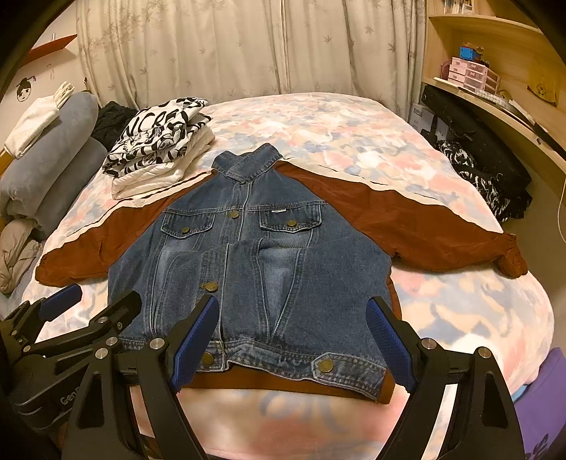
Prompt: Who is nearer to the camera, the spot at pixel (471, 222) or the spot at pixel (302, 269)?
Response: the spot at pixel (302, 269)

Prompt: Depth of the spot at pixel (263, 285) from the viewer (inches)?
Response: 11.1 inches

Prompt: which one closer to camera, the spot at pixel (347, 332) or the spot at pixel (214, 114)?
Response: the spot at pixel (347, 332)

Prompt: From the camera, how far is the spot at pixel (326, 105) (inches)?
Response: 41.3 inches

